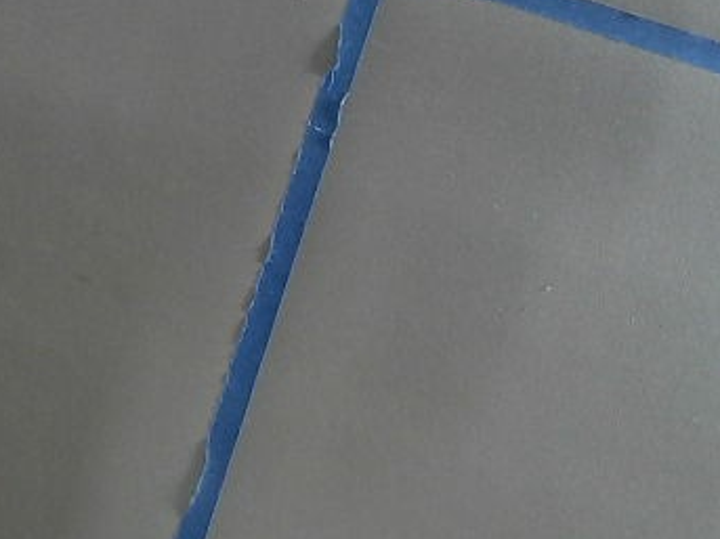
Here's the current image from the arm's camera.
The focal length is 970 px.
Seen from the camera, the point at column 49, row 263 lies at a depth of 13 inches.
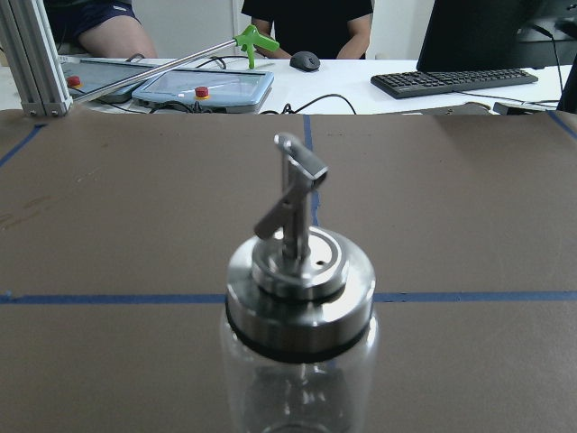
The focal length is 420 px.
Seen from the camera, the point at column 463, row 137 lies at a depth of 24 inches.
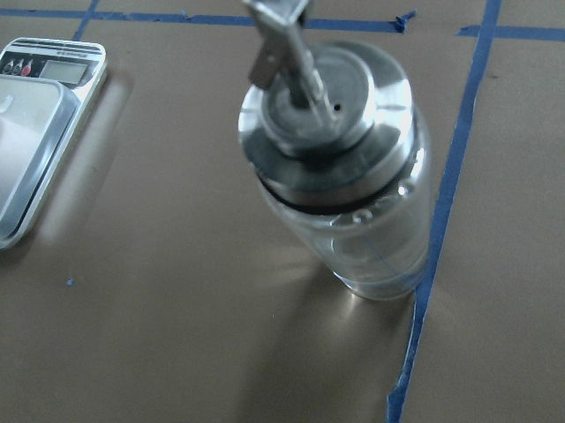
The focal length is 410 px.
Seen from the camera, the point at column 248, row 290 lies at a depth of 11 inches.
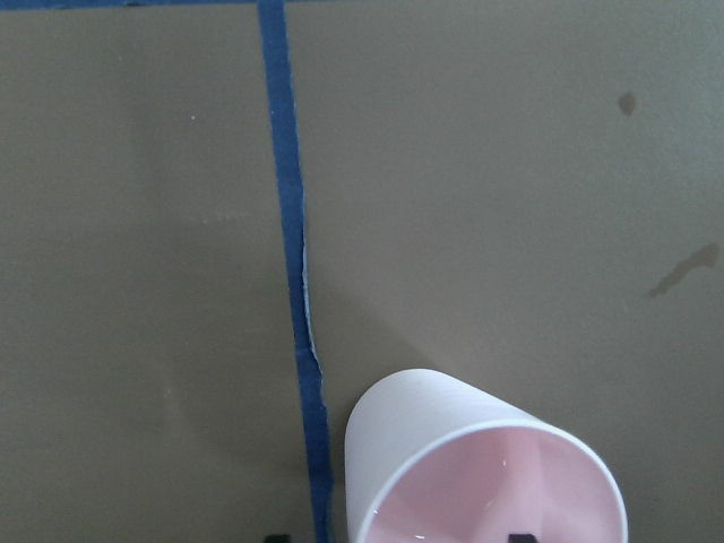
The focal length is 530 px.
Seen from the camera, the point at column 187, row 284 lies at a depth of 8 inches.
